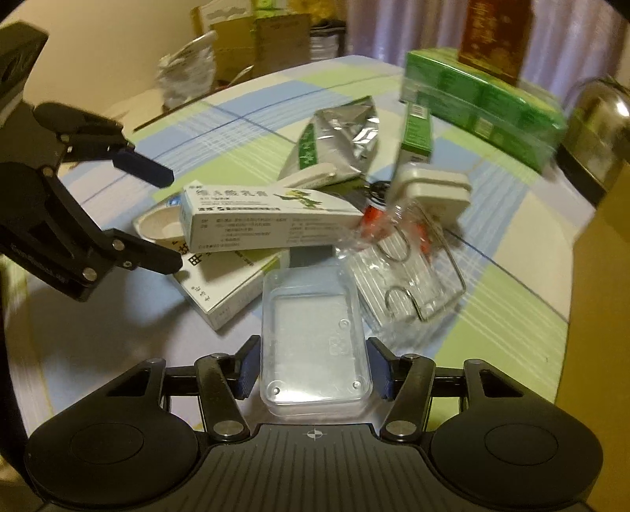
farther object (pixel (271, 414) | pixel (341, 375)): pixel (271, 414)
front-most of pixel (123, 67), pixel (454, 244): pixel (454, 244)
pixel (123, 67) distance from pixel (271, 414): 179.6 cm
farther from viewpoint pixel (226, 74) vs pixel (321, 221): pixel (226, 74)
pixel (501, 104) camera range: 30.5 cm
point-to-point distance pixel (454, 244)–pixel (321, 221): 12.6 cm
